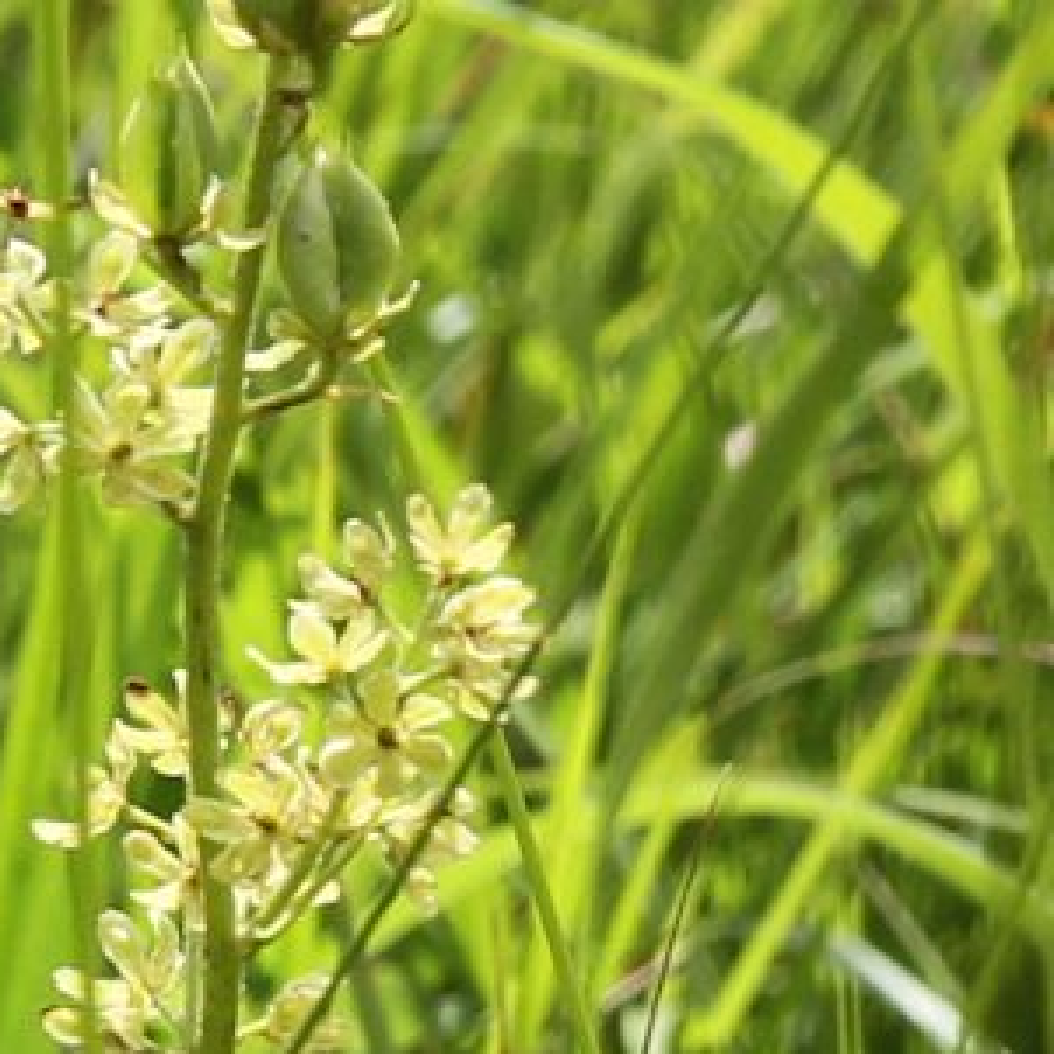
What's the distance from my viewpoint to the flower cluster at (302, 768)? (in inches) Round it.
20 inches.
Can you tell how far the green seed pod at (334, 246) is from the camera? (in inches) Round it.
19 inches.
